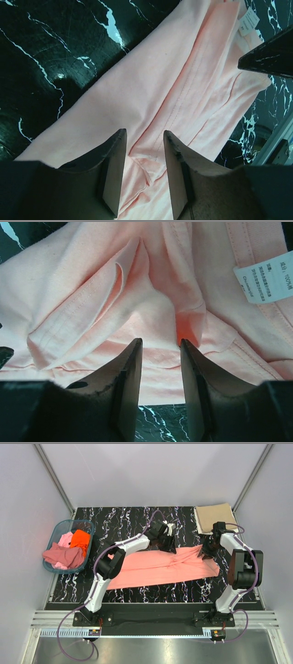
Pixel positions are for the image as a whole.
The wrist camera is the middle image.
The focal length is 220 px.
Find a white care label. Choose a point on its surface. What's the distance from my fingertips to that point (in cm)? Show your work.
Where the fingertips would meet: pixel (160, 343), depth ≈ 14.9 cm
White care label: pixel (270, 276), depth ≈ 12.4 cm
Ahead = object depth - fingertip depth = 12.4 - 14.9 = -2.5 cm
Right of the fingertips ≈ 6.3 cm
Down from the fingertips ≈ -4.1 cm
Total distance = sqrt(ahead^2 + right^2 + down^2) = sqrt((-2.5)^2 + 6.3^2 + (-4.1)^2) = 7.9 cm
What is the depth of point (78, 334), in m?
0.174
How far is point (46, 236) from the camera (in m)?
0.168
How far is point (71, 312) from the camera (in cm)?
16.7
